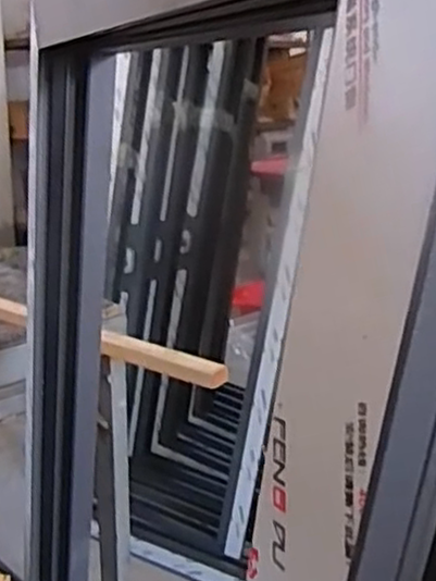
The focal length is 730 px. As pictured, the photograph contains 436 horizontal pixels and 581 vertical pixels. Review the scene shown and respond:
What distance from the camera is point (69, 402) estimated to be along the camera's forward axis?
2.138 feet

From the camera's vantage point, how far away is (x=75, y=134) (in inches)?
23.32

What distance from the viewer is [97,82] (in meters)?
0.573

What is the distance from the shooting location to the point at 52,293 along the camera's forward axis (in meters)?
0.638

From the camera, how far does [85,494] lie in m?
0.663

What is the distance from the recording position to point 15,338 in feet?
2.835

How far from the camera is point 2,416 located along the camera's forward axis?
8.336 feet

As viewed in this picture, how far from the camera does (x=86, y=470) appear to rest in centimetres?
65.9
